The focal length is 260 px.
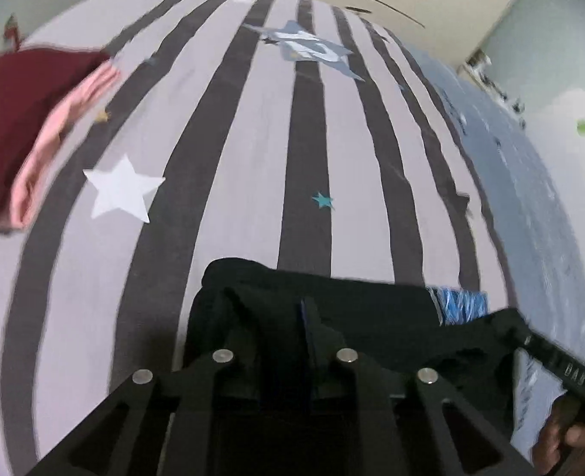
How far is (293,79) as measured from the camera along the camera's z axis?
0.317 meters

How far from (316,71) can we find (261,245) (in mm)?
304

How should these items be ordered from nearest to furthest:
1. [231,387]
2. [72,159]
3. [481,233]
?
[231,387], [72,159], [481,233]

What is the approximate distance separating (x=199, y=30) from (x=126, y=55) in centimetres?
13.9

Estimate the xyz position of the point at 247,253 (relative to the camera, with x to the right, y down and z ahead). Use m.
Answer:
(-0.034, 0.011, 0.196)

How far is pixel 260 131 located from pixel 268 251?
131 mm

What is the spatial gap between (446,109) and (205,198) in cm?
57.0

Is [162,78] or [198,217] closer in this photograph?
[198,217]

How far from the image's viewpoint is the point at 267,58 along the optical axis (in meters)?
0.327

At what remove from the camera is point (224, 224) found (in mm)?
199

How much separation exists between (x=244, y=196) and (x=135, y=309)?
4.89 inches

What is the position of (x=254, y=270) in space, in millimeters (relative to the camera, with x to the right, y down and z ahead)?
(-27, 23, 186)

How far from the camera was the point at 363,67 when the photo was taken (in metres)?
0.414

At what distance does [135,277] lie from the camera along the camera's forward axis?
0.160 metres

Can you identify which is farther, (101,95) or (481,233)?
(481,233)

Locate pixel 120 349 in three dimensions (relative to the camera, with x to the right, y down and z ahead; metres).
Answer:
(-0.112, 0.074, 0.137)

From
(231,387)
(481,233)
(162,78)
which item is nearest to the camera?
(231,387)

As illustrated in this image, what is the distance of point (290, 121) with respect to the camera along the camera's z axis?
274 mm

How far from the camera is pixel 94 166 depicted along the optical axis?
18.0 cm

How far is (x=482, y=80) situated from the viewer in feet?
3.400

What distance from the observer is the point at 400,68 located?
0.493 m

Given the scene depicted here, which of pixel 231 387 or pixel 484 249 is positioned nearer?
pixel 231 387

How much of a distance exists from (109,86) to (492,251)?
0.551 meters
